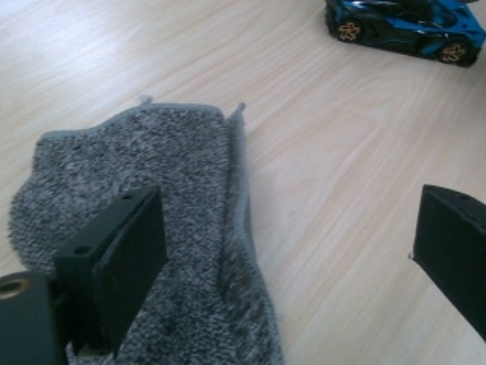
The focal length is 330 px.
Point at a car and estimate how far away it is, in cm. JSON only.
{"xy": [432, 29], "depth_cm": 27.0}
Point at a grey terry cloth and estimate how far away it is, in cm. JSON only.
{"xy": [169, 145], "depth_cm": 16.3}
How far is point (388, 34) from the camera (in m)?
0.276
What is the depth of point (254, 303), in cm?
14.6
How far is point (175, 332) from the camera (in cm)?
13.3
